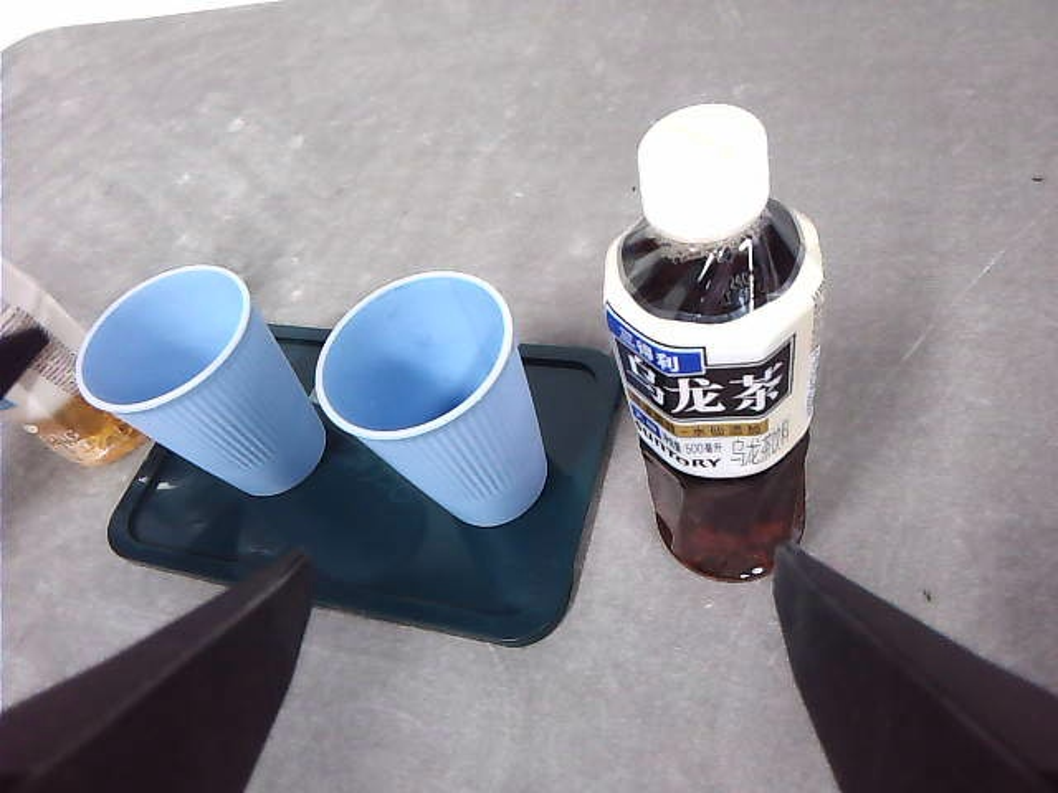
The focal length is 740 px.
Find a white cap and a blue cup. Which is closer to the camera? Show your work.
White cap: at (703, 156), depth ≈ 17.8 cm
Blue cup: at (182, 359), depth ≈ 37.8 cm
Compare the depths: 17.8 < 37.8
Closer: white cap
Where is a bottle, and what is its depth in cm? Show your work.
Location: (714, 280)
Edge pixels: (614, 335), (819, 348)
Apparent size = √((819 - 614)² + (348 - 335)²) = 205 px
Actual size ≈ 5.7 cm
Depth = focal length × actual size / apparent size = 740 × 5.7 / 205 = 20.6 cm
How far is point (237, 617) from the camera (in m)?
0.097
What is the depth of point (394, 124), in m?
0.574
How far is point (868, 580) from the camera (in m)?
0.312
